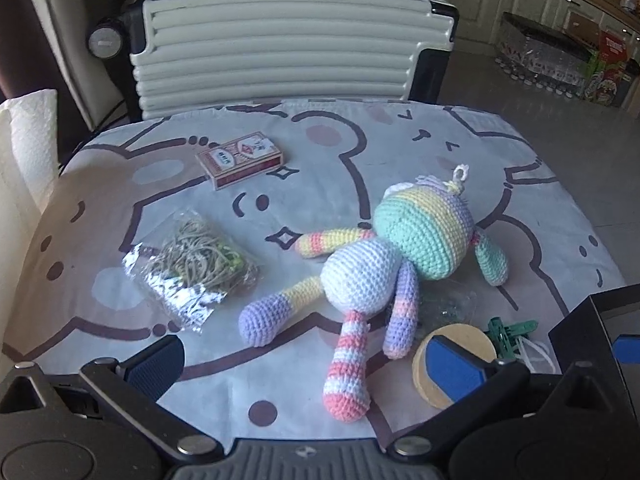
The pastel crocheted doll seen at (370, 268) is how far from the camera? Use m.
0.267 metres
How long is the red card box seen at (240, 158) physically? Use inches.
3.4 inches
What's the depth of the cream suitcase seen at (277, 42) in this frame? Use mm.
437 millimetres
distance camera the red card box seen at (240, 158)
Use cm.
40.6 centimetres
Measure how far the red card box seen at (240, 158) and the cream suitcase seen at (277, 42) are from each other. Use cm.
18.3 centimetres
